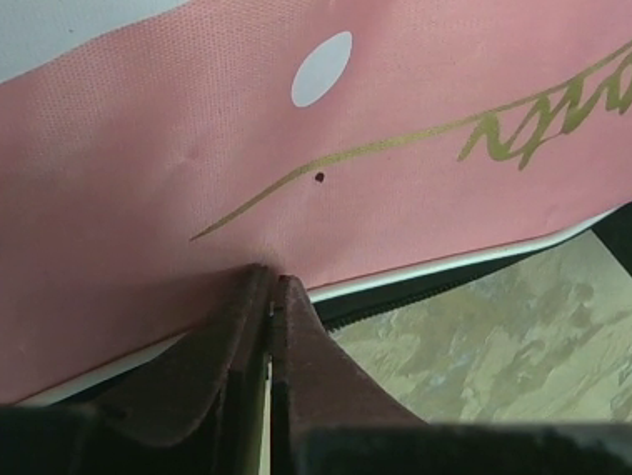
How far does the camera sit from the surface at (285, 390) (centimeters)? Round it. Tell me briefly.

The z-distance from the camera to the surface at (285, 390) is 8 centimeters.

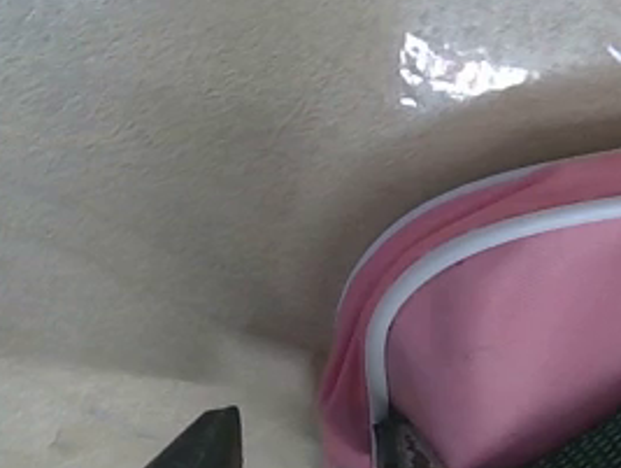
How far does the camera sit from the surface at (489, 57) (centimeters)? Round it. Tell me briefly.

The z-distance from the camera to the surface at (489, 57) is 13 centimeters.

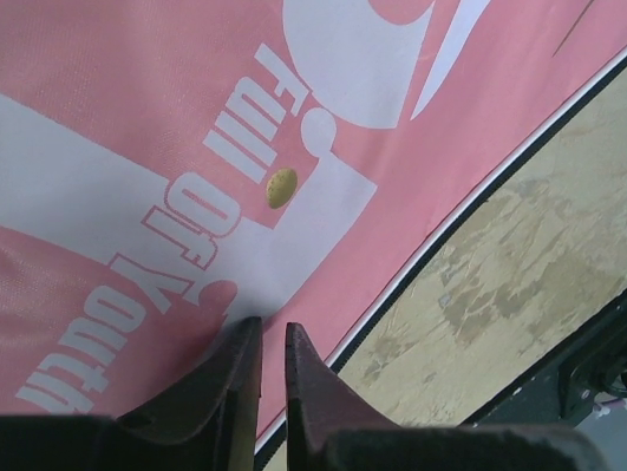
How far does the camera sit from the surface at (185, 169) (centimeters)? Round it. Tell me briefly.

The z-distance from the camera to the surface at (185, 169) is 12 centimeters.

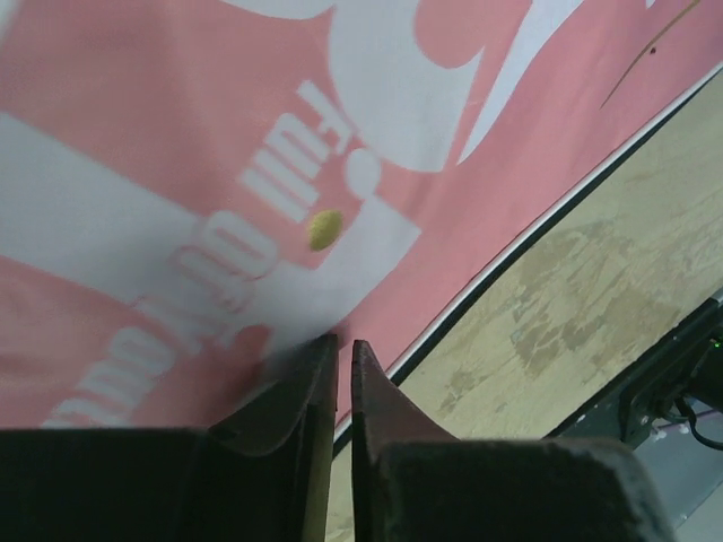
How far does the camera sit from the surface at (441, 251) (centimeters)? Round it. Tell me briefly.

The z-distance from the camera to the surface at (441, 251) is 18 centimeters.

